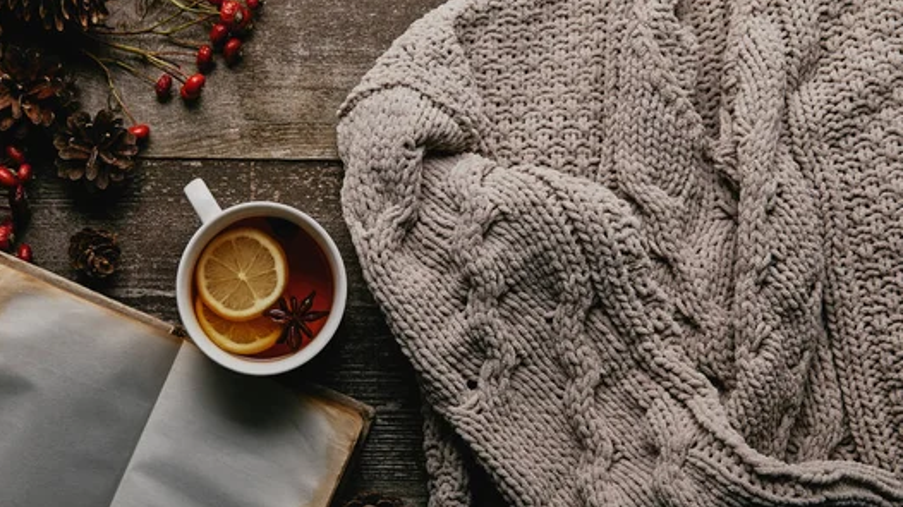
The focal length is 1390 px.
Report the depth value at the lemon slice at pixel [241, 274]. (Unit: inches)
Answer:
28
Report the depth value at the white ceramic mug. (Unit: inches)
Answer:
28
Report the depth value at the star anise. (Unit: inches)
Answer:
28
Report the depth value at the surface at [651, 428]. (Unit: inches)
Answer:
28
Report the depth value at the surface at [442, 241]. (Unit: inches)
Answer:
28
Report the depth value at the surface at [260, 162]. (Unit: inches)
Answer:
30
